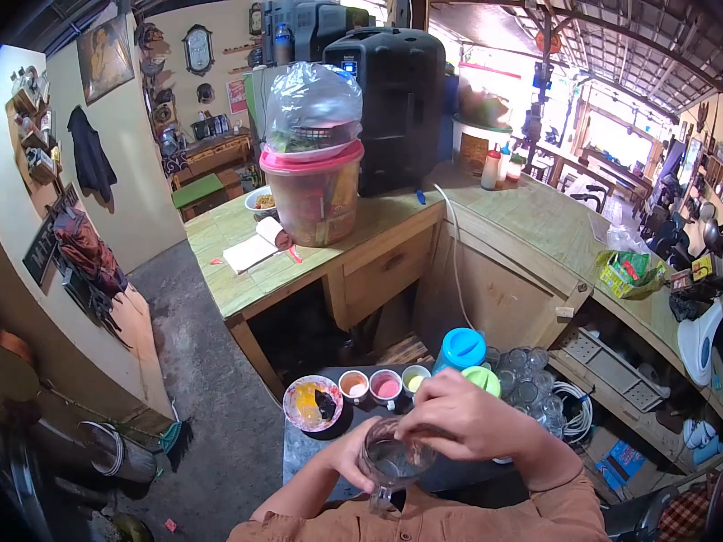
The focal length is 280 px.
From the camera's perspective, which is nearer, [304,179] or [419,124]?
[304,179]

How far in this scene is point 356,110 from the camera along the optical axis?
1.809ft

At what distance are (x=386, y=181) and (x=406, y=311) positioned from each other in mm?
676

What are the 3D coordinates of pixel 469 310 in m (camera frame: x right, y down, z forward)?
(0.442, 0.165, 1.085)

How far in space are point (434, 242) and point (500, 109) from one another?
0.59m

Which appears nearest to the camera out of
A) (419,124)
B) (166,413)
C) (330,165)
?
(330,165)

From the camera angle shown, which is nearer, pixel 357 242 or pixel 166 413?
pixel 357 242

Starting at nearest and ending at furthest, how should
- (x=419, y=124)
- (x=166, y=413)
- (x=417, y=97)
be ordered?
(x=417, y=97) < (x=419, y=124) < (x=166, y=413)

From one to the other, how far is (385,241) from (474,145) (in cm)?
56.5

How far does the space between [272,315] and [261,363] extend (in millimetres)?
165

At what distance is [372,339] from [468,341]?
54.6cm

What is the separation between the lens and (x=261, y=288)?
623 mm

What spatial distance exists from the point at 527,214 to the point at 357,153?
65.2cm

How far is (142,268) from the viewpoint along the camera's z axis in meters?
2.29

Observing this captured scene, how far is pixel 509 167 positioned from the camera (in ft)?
3.18

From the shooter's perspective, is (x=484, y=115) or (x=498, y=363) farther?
(x=484, y=115)

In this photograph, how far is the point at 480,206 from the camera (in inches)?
34.69

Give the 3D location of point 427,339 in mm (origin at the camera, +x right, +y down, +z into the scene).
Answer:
(313, 330, 1282)

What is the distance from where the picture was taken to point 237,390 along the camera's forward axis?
4.829 ft

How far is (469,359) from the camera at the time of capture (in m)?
0.60

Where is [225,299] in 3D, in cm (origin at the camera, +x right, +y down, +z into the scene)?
(-32.1, 6.9, 60.4)

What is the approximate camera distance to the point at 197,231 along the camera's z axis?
819 millimetres

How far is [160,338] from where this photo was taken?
1733mm
